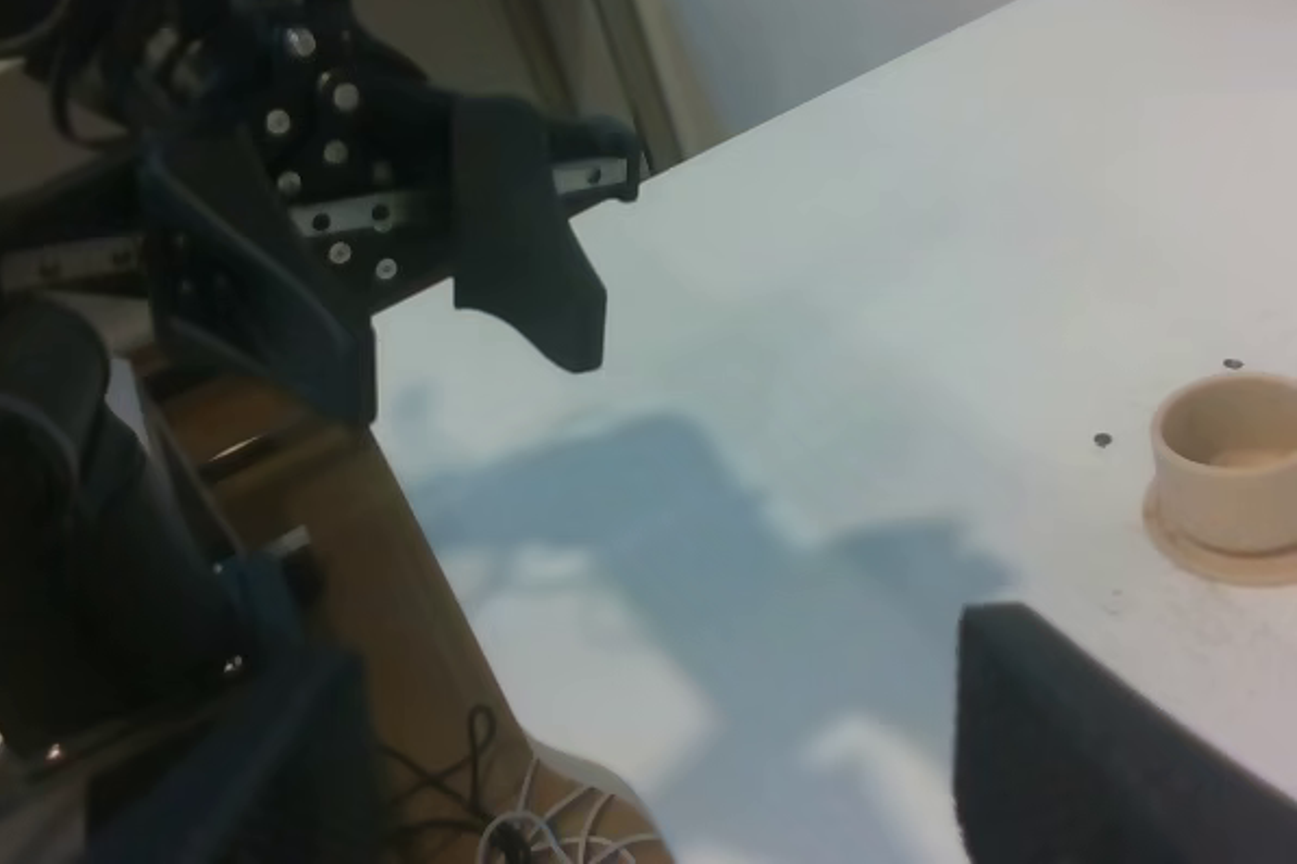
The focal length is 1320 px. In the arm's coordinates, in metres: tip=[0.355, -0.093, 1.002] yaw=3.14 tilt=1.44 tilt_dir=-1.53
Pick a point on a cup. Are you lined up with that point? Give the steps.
Cup: at (1230, 451)
Where the gripper would land, going straight down: below the image
Error right in the image ≈ 0.170 m
Error up in the image ≈ 0.287 m
Image right, in the arm's axes = (cos(yaw), sin(yaw)) = (cos(3.14), sin(3.14)) = (-1.000, 0.002)
Image up, in the arm's axes = (-sin(yaw), cos(yaw)) = (-0.002, -1.000)
Move = error right * image right + error up * image up = 0.170 * (-1.000, 0.002) + 0.287 * (-0.002, -1.000) = (-0.171, -0.287) m
New position = tip + move = (0.355, -0.093) + (-0.171, -0.287) = (0.184, -0.380) m
Distance to move = sqrt((-0.171)^2 + (-0.287)^2) = 0.334 m
Lined up (within 0.02 m)? 0.334 >= 0.02, so no
